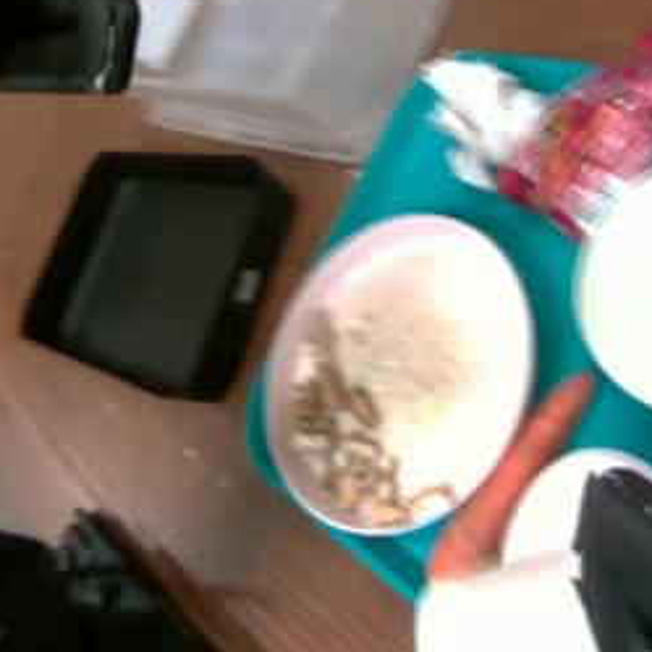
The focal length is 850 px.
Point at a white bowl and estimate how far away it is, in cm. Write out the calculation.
Pixel: (420, 244)
Edges: (325, 522), (471, 229)
Size in pixels = √((471 - 325)² + (522 - 229)²) = 327 px
Actual size ≈ 18.5 cm
Depth = focal length · actual size / size in pixels = 850 · 18.5 / 327 = 48.1 cm
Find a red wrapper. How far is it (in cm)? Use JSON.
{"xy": [616, 116], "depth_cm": 45.2}
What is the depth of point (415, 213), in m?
0.550
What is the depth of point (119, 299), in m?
0.747
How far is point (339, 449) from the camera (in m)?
0.499
